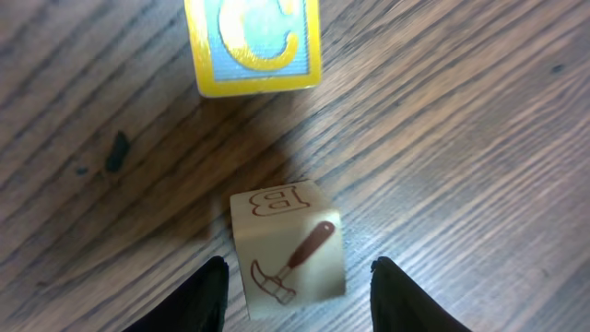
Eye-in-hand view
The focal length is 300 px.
<question>Which one is farther, camera-wise: the surface at (106, 96) or the brown wooden table @ (479, 138)?</question>
<answer>That's the brown wooden table @ (479, 138).</answer>
